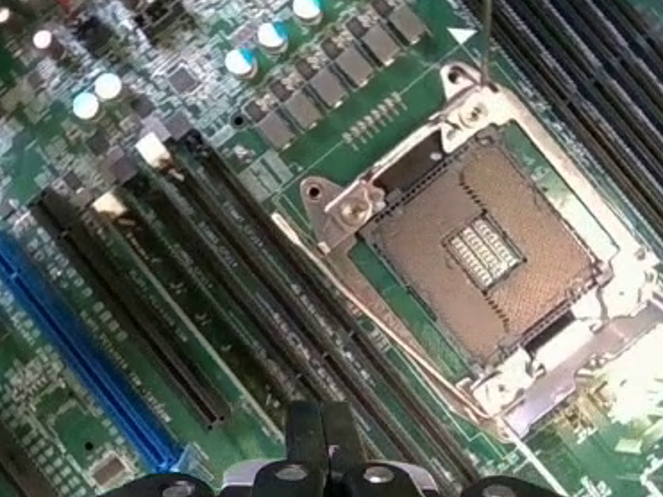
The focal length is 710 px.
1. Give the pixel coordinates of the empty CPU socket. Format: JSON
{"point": [481, 244]}
